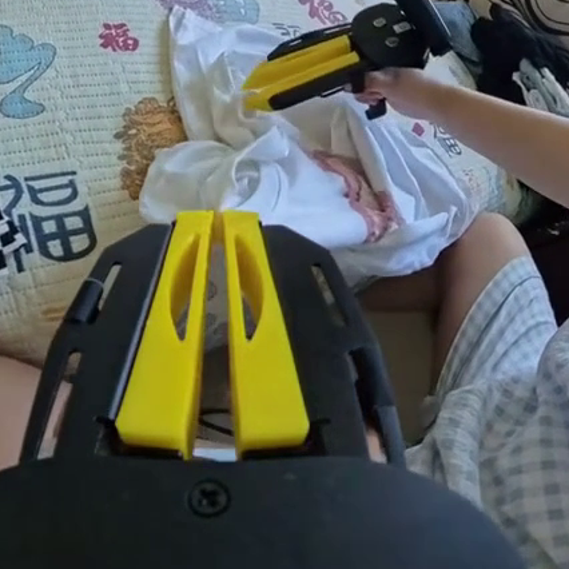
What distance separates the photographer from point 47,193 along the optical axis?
0.268 metres

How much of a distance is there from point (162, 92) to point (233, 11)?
21.7cm

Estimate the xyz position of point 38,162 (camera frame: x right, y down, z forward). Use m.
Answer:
(-0.215, -0.100, 0.269)

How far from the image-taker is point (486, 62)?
923mm

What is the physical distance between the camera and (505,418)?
13.71 inches

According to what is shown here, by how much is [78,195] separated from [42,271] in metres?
0.076

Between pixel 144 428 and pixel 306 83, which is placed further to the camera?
pixel 306 83

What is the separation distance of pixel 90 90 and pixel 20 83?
0.074 metres

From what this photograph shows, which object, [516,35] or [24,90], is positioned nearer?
[24,90]

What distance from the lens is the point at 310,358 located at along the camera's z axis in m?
0.080

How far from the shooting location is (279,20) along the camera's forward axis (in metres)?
0.497

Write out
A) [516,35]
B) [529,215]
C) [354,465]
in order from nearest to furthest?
[354,465] < [516,35] < [529,215]

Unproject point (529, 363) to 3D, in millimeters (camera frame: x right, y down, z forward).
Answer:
(304, 110, 422)

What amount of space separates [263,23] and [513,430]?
61.1 centimetres

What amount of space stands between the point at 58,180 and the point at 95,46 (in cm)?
18.0

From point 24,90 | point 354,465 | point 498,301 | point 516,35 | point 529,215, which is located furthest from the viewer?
point 529,215

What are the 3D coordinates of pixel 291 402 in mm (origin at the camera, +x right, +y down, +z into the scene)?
(2, 23, 73)

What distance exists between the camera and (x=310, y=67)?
30.8cm

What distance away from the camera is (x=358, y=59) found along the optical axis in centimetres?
30.3

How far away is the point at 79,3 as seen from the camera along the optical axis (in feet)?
1.030

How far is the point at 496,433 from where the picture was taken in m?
0.339

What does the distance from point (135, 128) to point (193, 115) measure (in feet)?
0.217

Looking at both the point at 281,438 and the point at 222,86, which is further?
the point at 222,86
